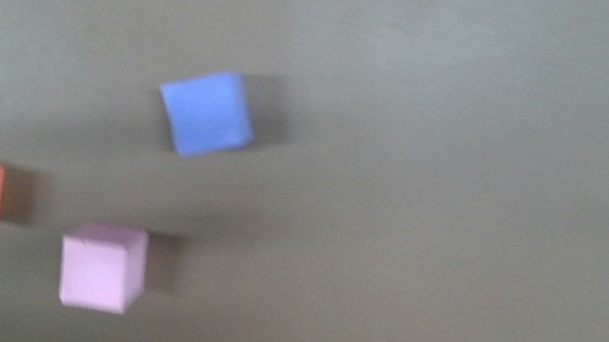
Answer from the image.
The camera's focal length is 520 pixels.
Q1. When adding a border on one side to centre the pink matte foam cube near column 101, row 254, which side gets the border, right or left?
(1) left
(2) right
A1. (1)

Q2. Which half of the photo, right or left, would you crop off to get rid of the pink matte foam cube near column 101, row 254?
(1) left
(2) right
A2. (1)

